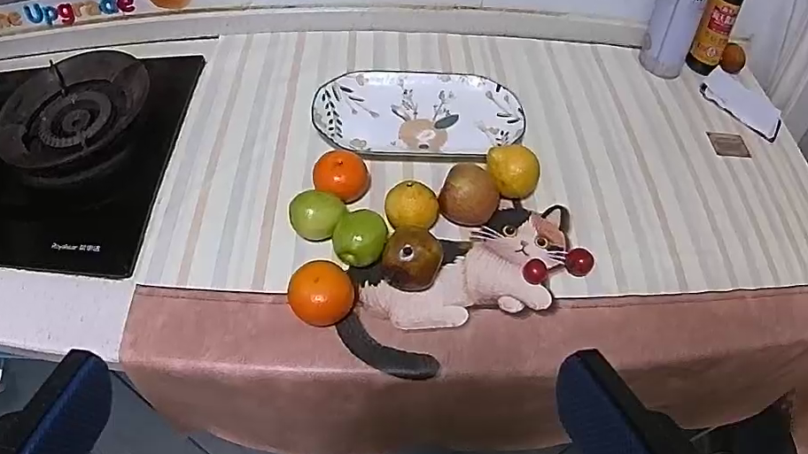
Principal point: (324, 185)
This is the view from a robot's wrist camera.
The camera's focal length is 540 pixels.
Operator: What is the camera-relative position of the yellow citrus, in inches, with the axes x right, y up, z backward?
Robot: 3.3, -0.4, -22.6
